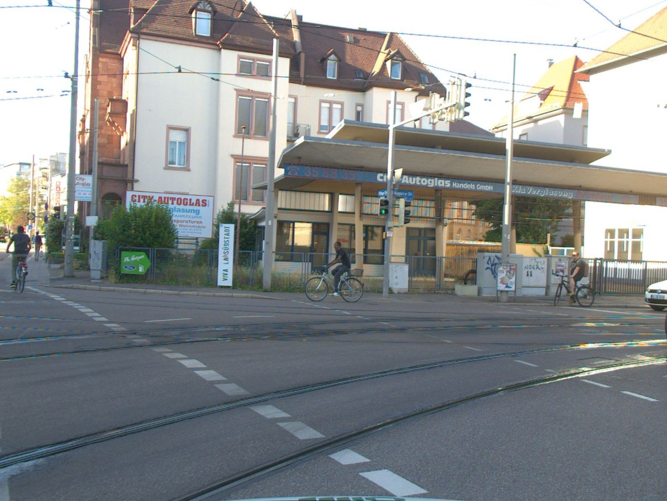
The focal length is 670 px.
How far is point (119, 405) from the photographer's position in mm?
6100

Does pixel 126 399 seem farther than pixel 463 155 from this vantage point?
No

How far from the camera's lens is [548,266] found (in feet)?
86.8

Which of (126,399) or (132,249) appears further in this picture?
(132,249)

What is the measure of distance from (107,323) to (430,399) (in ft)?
24.1

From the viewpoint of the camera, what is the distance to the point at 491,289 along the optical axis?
25.2 m

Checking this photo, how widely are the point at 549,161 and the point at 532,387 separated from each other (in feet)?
64.4

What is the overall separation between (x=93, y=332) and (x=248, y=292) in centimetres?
1075

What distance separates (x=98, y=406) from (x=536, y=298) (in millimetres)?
20278

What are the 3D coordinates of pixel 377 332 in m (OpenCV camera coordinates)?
(0.81, 1.44, 12.34)

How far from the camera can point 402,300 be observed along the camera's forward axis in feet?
70.1

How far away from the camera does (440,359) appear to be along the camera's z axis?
972 centimetres

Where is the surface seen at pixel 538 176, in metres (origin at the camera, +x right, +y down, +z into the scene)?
(8.15, -2.81, 26.99)

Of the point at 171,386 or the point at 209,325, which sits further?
the point at 209,325

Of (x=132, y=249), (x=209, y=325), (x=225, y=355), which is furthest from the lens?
(x=132, y=249)

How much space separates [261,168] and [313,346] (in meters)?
33.1

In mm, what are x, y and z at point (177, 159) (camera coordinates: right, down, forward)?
(-9532, -5301, 40980)

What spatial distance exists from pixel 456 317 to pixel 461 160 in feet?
33.3

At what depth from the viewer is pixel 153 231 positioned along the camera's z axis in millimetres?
23983

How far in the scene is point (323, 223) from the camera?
3589 cm

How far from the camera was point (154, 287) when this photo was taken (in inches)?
859

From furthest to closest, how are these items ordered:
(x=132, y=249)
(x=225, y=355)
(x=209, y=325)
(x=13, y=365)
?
(x=132, y=249)
(x=209, y=325)
(x=225, y=355)
(x=13, y=365)

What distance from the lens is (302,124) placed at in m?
49.6
